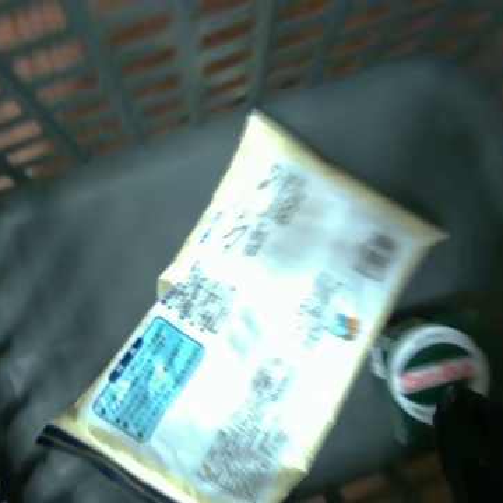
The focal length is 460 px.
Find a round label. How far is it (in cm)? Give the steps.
Pixel: (436, 358)
Edge pixels: (392, 392), (477, 345)
Span in the image = sqrt((477 - 392)^2 + (392 - 345)^2) = 97 px
True span ≈ 5.8 cm
Distance = focal length * true span / span in the image = 460 * 5.8 / 97 = 27.5 cm
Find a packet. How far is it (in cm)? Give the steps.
Pixel: (203, 417)
Edge pixels: (158, 282), (342, 402)
Span in the image = sqrt((342 - 158)^2 + (402 - 282)^2) = 220 px
True span ≈ 12.2 cm
Distance = focal length * true span / span in the image = 460 * 12.2 / 220 = 25.5 cm
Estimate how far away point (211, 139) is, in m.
0.278
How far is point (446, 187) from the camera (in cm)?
28.4
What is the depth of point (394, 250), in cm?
25.5
